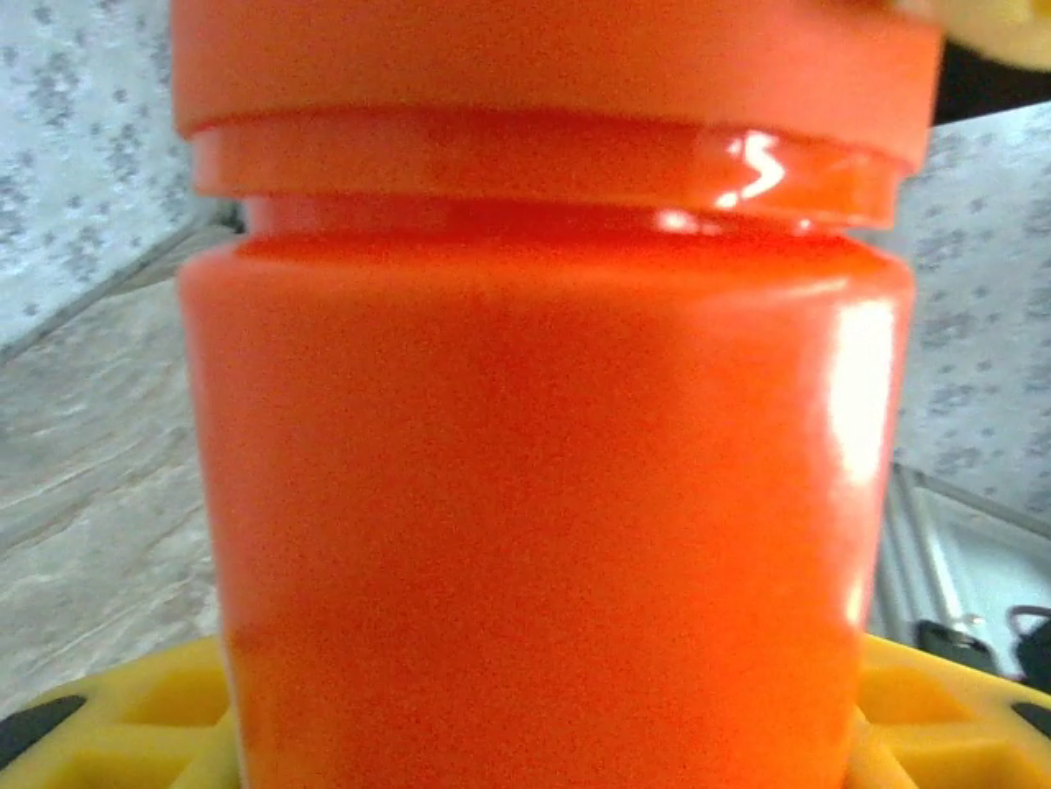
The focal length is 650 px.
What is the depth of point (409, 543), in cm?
4.7
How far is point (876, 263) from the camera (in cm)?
5.1
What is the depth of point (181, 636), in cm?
36.5
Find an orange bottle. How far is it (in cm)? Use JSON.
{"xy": [546, 346], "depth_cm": 4.4}
